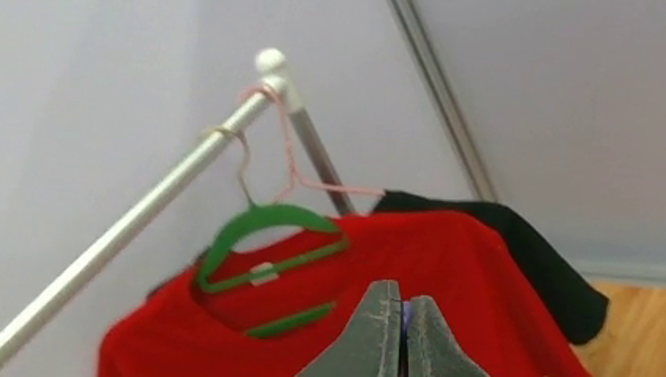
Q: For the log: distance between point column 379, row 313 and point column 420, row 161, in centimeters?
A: ~94.1 cm
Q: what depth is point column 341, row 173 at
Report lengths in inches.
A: ~37.5 in
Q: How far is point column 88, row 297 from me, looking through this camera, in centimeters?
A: ~70.5 cm
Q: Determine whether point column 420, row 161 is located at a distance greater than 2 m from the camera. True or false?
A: false
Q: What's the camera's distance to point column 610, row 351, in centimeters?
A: ~89.0 cm
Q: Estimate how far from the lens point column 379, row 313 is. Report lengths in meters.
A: ~0.125 m
